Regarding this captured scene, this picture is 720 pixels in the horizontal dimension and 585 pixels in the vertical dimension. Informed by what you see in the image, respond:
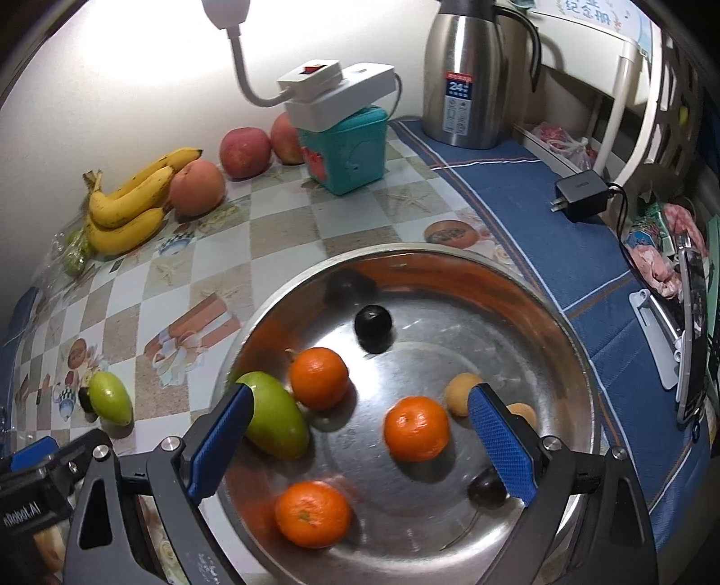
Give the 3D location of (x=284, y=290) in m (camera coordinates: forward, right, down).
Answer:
(0.178, -0.049, -0.013)

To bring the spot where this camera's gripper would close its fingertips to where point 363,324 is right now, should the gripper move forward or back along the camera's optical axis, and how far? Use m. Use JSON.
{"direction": "forward", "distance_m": 0.046}

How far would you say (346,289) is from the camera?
19.3 centimetres

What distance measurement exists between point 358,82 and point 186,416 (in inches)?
12.32

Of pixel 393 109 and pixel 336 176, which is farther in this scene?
pixel 393 109

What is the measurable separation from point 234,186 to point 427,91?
0.314 m

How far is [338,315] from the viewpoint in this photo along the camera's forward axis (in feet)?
0.642

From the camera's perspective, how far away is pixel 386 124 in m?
0.235

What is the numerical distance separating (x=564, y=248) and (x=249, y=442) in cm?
32.8

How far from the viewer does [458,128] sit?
1.044ft

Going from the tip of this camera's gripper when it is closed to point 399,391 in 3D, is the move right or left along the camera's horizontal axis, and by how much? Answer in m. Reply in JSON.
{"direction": "right", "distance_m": 0.025}

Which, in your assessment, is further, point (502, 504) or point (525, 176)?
point (525, 176)

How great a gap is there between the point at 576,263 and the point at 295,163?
0.359m

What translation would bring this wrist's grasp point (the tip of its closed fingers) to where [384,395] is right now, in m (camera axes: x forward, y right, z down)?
(0.041, 0.016, 0.019)

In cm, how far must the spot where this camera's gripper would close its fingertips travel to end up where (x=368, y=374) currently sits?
5.0

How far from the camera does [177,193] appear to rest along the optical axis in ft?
0.836

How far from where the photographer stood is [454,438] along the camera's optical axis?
0.496 feet

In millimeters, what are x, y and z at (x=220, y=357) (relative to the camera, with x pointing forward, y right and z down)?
(191, -106, 37)

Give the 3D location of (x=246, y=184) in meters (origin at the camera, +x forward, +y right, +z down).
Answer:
(0.319, -0.149, -0.167)

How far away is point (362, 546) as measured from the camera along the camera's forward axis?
0.391 ft

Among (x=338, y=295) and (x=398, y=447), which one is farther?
(x=338, y=295)

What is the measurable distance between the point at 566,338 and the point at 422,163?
0.272 meters

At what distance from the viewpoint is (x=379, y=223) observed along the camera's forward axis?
0.251 meters

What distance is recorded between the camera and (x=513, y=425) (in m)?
0.077

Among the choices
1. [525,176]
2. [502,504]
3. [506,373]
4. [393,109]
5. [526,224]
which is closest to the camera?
[502,504]

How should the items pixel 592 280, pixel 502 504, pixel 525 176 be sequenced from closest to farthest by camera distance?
pixel 502 504
pixel 592 280
pixel 525 176

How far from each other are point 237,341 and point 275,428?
0.061 meters
